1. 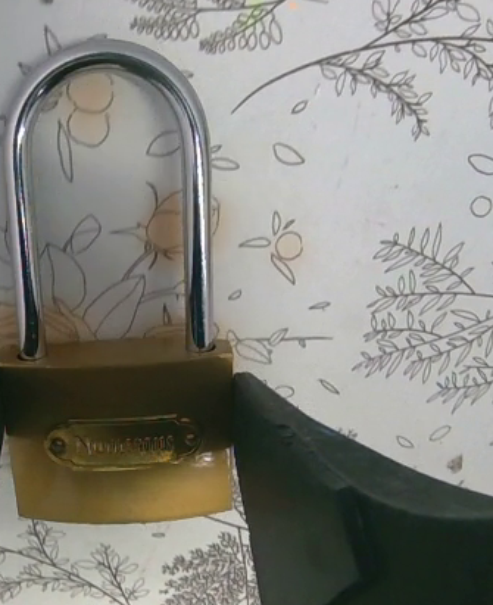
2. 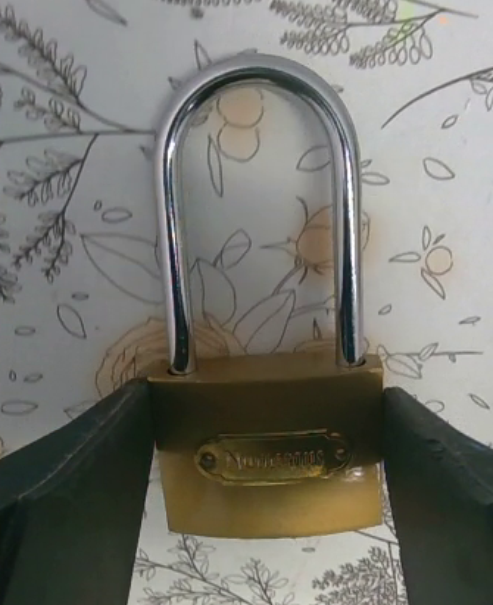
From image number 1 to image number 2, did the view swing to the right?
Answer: no
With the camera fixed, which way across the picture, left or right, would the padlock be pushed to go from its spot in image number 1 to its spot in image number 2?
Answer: right
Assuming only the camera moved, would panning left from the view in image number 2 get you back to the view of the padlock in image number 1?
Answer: no
